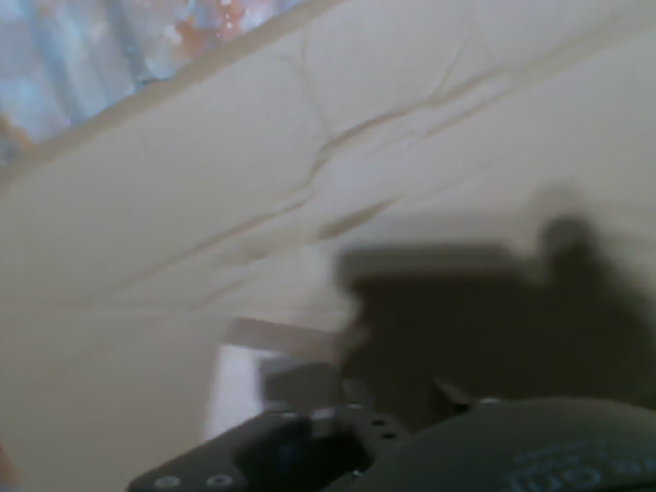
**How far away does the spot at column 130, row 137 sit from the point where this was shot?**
Approximately 14 in.

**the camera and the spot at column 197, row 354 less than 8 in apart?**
Nope.

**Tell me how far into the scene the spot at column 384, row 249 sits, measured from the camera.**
Approximately 14 in.

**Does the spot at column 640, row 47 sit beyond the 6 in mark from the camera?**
Yep.

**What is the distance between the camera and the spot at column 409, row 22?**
Approximately 13 in.

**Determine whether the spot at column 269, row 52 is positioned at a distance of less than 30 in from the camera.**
Yep.

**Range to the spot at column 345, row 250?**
Approximately 14 in.

